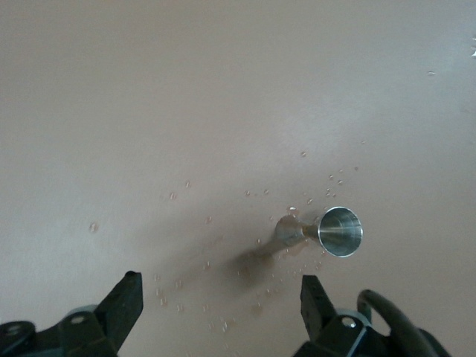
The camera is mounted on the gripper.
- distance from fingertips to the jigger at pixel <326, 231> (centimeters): 17.5
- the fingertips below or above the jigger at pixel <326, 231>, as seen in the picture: below
